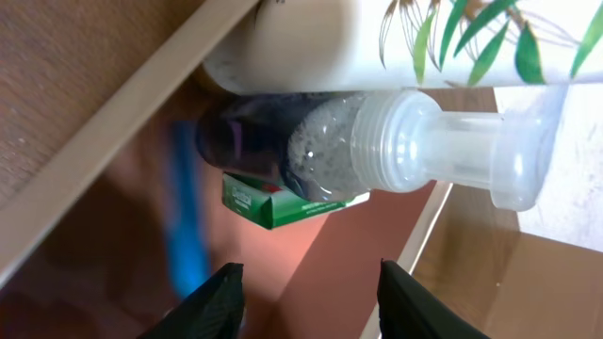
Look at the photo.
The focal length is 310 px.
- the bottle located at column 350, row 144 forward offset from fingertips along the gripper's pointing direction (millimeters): 40
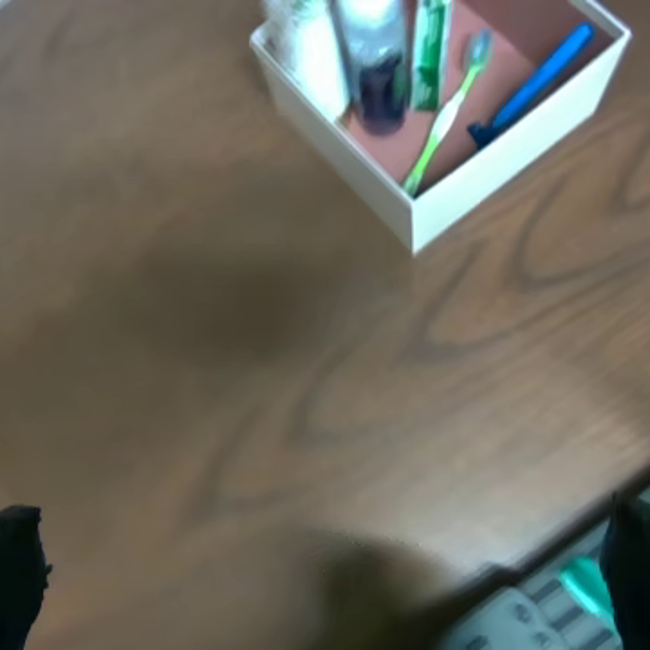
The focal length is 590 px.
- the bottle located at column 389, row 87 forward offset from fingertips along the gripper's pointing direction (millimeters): 401
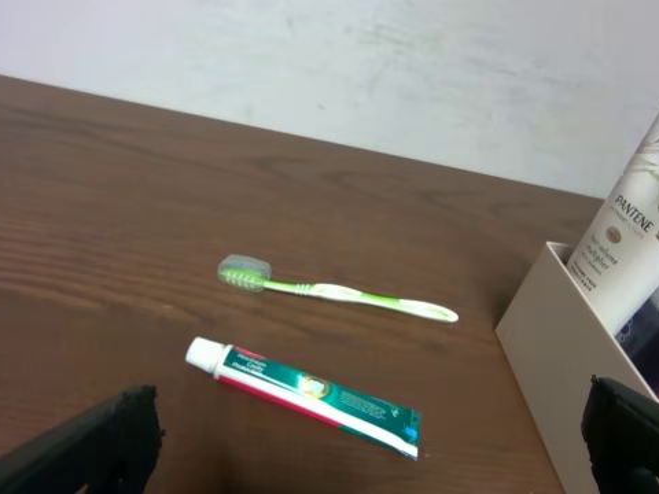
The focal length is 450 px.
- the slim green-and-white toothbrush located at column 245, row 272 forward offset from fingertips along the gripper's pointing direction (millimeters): 220
